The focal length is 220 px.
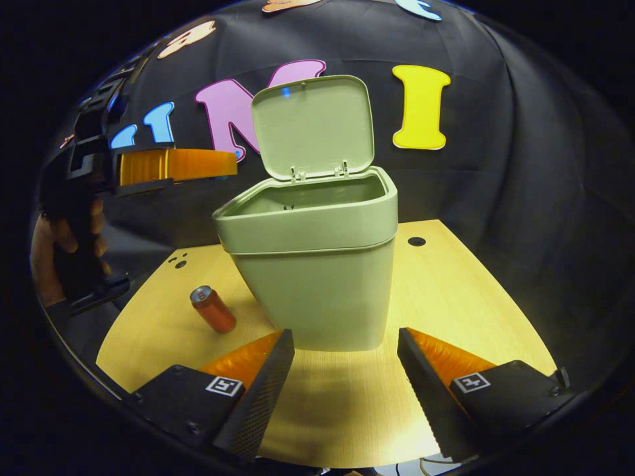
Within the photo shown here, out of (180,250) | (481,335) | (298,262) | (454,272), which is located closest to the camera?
(298,262)

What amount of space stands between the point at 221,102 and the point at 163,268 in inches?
29.66

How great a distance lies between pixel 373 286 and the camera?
21.9 centimetres

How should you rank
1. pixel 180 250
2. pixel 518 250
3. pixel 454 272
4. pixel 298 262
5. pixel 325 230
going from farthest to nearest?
1. pixel 180 250
2. pixel 518 250
3. pixel 454 272
4. pixel 298 262
5. pixel 325 230

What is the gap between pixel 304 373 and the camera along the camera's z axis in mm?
287

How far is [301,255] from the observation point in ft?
0.671

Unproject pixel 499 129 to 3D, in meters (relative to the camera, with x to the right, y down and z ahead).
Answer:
(0.532, -0.390, 0.376)

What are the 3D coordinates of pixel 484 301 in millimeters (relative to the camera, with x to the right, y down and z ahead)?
(348, 151, 325)

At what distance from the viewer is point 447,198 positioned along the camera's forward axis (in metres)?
0.581

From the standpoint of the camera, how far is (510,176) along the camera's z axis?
44.6 cm

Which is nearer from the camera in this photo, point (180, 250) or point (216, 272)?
point (216, 272)

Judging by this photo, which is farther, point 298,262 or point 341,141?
point 341,141

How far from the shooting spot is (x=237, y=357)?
0.100m

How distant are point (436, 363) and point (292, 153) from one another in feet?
1.197

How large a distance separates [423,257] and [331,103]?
468 millimetres

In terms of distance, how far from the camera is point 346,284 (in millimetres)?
219

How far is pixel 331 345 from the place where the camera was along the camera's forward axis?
0.305m

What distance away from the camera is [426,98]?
0.377 m

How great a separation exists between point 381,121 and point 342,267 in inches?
18.17

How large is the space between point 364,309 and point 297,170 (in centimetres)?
27.5

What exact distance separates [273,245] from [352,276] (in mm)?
87

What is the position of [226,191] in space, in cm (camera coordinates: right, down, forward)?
(-28.8, -16.5, 60.8)

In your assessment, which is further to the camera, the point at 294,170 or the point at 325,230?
the point at 294,170
